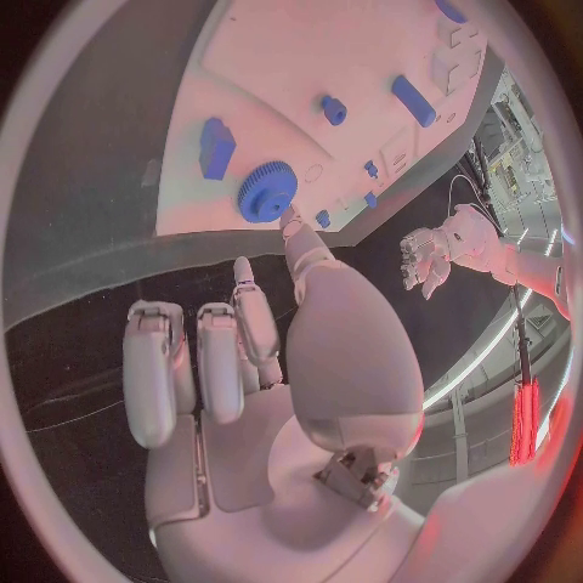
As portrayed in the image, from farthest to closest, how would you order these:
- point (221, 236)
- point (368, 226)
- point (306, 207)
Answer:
point (368, 226), point (306, 207), point (221, 236)

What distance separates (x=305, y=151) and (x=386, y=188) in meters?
0.284

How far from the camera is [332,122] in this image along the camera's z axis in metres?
0.079

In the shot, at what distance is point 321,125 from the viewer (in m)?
0.095

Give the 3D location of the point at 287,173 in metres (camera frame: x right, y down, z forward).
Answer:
(0.001, -0.081, 0.127)

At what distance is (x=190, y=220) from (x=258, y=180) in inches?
2.64

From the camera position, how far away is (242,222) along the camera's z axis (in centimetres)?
17.3

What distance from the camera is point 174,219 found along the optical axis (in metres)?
0.115

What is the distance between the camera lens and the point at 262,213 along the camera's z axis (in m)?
0.141

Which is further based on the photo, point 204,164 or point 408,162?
point 408,162

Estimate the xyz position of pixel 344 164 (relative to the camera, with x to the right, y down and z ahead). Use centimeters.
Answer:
(7.1, -12.2, 16.8)

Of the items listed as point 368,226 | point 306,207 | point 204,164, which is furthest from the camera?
point 368,226

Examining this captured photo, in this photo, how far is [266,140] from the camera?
0.331 feet

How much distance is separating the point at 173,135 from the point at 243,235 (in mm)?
140

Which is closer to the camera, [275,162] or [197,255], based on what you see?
[275,162]

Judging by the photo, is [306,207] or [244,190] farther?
[306,207]

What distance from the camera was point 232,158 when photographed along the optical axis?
100 millimetres

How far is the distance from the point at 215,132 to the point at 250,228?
0.434ft

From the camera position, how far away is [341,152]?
131 mm

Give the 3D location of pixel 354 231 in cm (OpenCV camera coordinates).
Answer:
(22.0, -15.4, 48.7)

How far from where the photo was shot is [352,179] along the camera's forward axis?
20.6 cm

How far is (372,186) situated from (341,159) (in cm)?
16.6

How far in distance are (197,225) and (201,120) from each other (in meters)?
0.083
